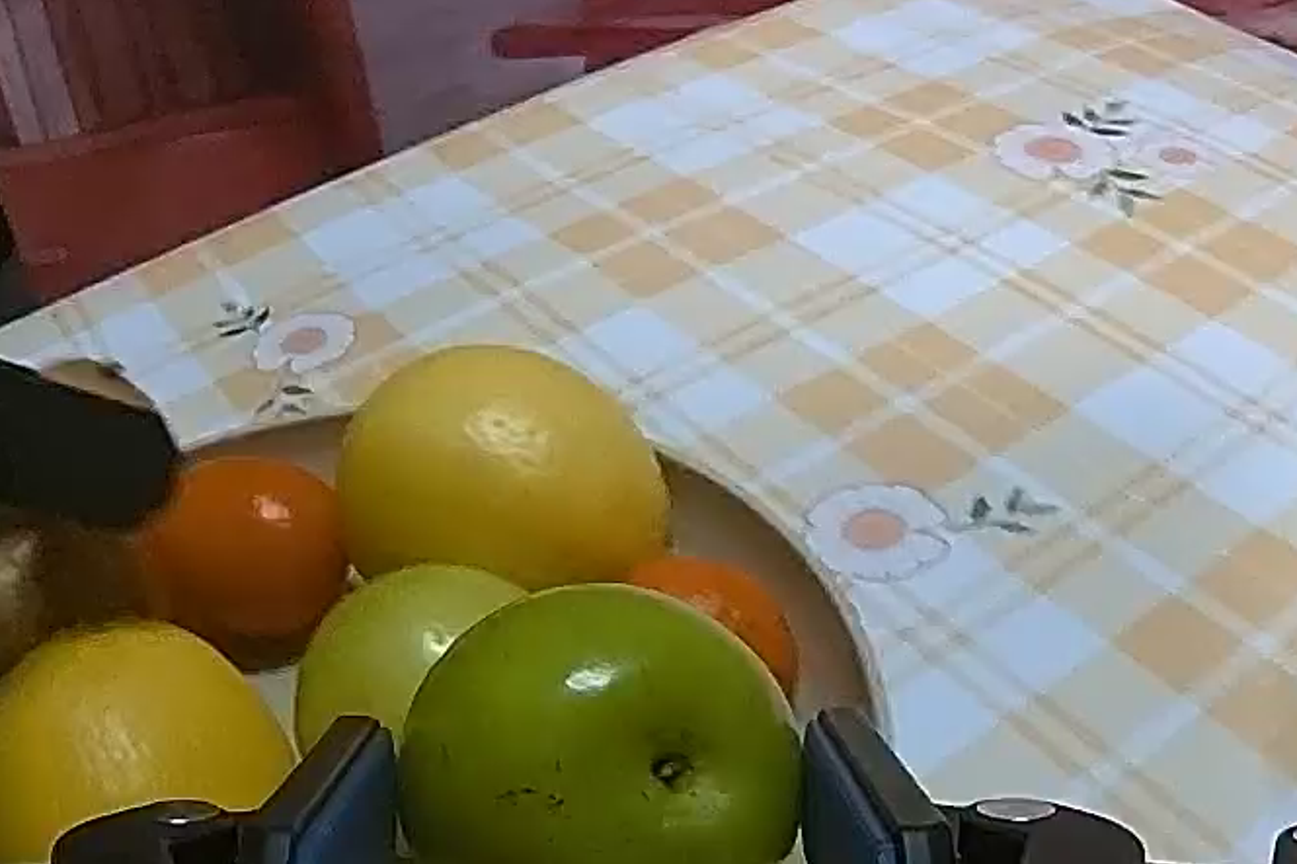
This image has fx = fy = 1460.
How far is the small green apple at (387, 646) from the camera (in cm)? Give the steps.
Real span: about 3.8 cm
Opposite edges: (301, 749), (456, 566)
Span in the image = sqrt((456 - 301)^2 + (749 - 566)^2) = 240 px
Depth = focal length * real span / span in the image = 1460 * 3.8 / 240 = 23.1 cm
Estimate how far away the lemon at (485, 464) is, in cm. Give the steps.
Real span: about 5.9 cm
Opposite edges: (340, 451), (664, 482)
Span in the image = sqrt((664 - 340)^2 + (482 - 451)^2) = 325 px
Depth = focal length * real span / span in the image = 1460 * 5.9 / 325 = 26.5 cm
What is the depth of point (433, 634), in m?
0.218
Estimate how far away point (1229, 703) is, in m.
0.246
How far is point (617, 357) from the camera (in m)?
0.360
